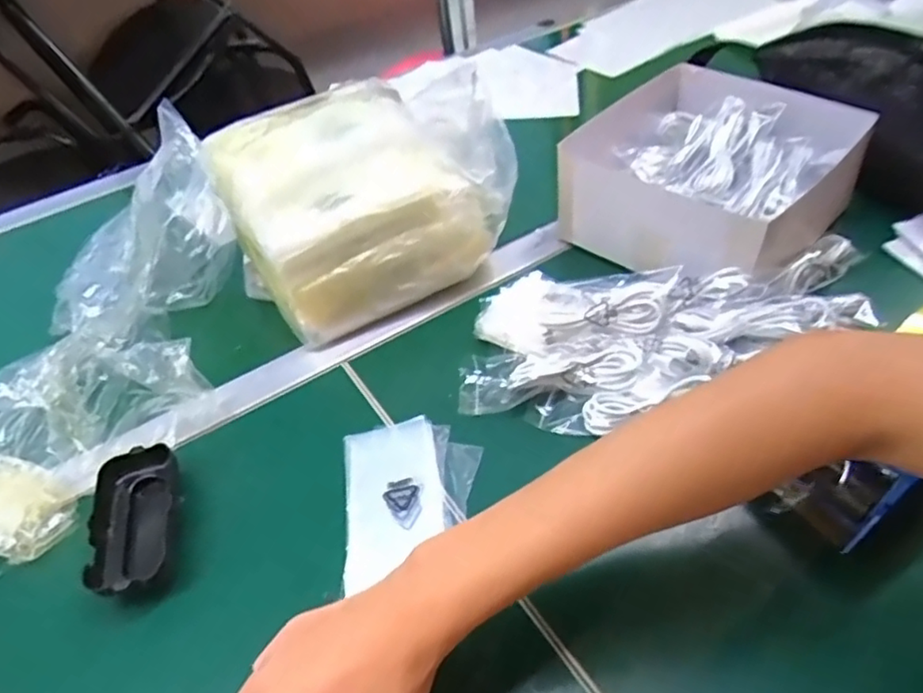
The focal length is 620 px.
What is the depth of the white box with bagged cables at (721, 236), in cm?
57.4
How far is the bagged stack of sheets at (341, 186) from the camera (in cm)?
58.0
